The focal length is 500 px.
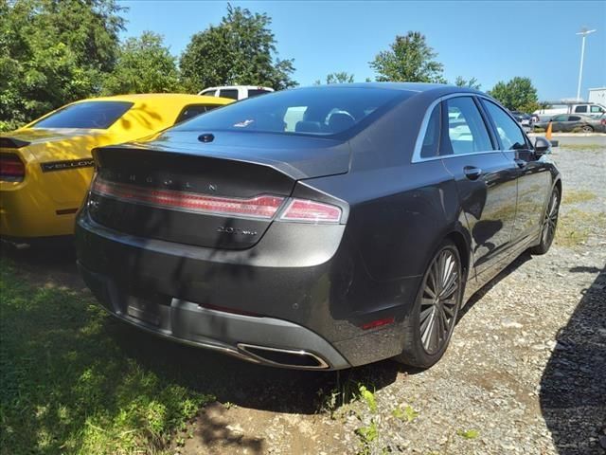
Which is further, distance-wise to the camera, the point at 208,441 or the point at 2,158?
the point at 2,158

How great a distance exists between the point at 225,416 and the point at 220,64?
28.9 metres

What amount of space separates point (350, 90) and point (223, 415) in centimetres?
210

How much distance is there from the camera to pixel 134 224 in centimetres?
239

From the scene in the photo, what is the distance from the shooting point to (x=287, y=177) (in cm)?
204

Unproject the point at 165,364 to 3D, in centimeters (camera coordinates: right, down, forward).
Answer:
(-78, 78, 285)

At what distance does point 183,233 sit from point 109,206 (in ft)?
1.96

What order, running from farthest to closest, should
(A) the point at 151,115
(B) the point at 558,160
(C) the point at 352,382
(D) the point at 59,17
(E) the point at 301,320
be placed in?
1. (D) the point at 59,17
2. (B) the point at 558,160
3. (A) the point at 151,115
4. (C) the point at 352,382
5. (E) the point at 301,320

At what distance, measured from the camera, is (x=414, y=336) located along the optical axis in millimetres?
2529

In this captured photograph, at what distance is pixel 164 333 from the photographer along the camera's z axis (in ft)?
7.61

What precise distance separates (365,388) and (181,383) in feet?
3.22

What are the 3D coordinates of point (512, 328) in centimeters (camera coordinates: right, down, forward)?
(143, 69, 343)

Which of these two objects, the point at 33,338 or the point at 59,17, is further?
the point at 59,17

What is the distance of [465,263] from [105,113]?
3.68m

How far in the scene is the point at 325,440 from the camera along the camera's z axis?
2.32 m

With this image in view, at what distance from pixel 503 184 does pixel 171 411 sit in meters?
2.58

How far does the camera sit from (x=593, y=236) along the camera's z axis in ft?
18.7

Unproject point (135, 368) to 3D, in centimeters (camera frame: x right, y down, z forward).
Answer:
(-92, 77, 276)

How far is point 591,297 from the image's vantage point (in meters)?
3.91

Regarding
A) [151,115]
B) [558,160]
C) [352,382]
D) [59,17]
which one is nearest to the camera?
[352,382]

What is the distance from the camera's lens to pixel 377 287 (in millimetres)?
2207

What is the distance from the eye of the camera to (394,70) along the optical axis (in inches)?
1166

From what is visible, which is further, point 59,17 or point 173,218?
point 59,17
